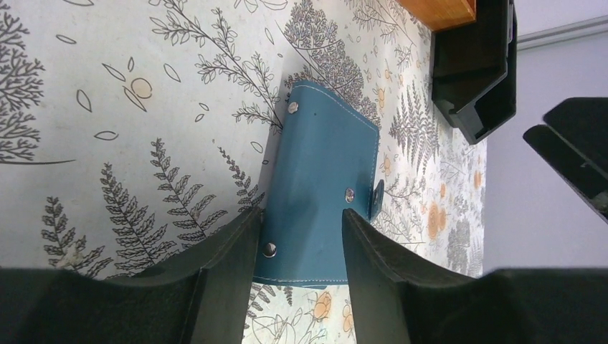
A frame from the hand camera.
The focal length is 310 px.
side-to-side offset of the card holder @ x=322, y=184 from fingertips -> Right 11 mm.
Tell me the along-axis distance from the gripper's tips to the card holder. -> Roughly 21 mm.
